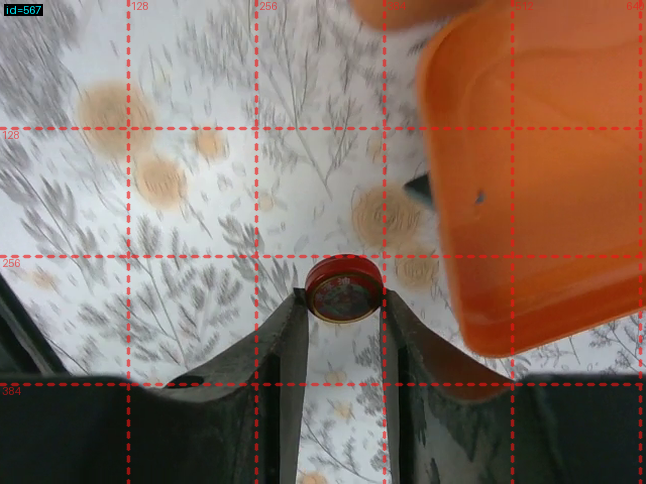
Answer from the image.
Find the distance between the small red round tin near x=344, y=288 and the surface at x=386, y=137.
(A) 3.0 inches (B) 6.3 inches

(B) 6.3 inches

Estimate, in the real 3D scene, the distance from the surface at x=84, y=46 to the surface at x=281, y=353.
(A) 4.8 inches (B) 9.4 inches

(B) 9.4 inches

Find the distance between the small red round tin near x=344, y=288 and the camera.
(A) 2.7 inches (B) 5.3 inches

(B) 5.3 inches

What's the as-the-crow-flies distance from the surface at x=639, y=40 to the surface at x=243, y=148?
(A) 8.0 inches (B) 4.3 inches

(A) 8.0 inches

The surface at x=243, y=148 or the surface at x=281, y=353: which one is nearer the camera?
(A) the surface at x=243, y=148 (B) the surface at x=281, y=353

(B) the surface at x=281, y=353

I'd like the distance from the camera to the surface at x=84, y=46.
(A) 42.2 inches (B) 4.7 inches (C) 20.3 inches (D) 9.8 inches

(D) 9.8 inches

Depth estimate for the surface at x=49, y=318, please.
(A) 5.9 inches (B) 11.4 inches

(B) 11.4 inches

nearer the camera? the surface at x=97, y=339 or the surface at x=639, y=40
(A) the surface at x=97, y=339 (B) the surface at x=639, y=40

(B) the surface at x=639, y=40

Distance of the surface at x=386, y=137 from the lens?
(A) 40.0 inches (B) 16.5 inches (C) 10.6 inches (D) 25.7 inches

(C) 10.6 inches

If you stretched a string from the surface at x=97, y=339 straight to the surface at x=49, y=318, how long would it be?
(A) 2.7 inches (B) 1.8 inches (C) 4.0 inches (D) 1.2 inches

(D) 1.2 inches

